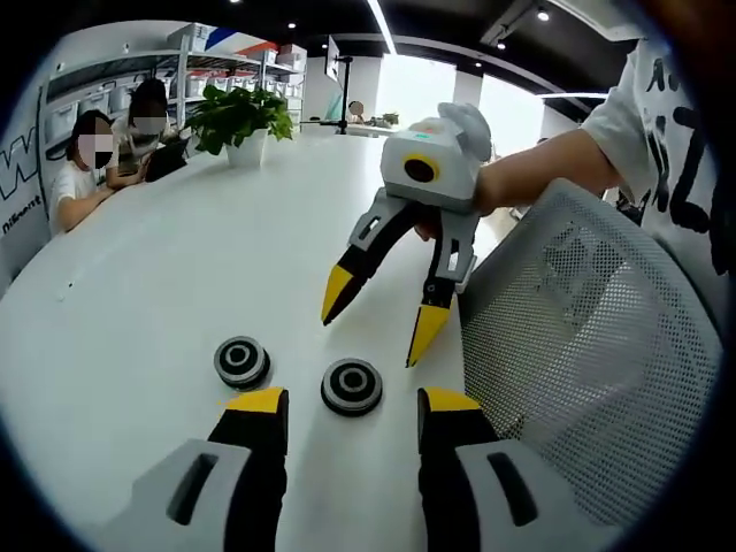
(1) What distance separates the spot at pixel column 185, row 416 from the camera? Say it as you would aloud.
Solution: thirteen centimetres
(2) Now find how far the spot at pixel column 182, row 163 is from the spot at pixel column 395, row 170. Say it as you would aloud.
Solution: one hundred six centimetres
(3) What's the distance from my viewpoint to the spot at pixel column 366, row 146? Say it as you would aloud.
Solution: one hundred ten centimetres
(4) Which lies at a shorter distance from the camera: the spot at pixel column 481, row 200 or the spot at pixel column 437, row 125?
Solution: the spot at pixel column 437, row 125
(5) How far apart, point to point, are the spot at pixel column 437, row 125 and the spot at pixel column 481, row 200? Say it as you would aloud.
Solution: ten centimetres
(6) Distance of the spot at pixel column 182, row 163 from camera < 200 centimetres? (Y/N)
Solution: Y
